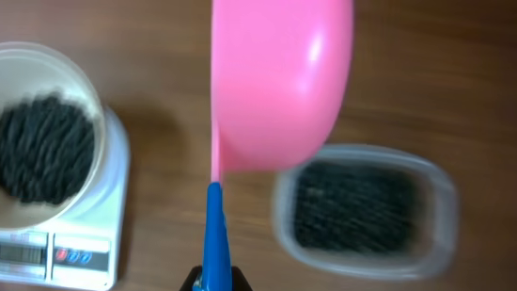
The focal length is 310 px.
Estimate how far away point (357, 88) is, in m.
0.37
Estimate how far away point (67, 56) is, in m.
0.38
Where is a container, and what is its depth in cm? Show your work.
Position in the image: (424, 260)
Edges: (358, 276), (373, 146)
Apparent size = sqrt((373 - 358)^2 + (276 - 146)^2) = 131 px
Physical size: about 12.3 cm
Depth = focal length * physical size / apparent size = 310 * 12.3 / 131 = 29.1 cm
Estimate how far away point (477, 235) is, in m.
0.35
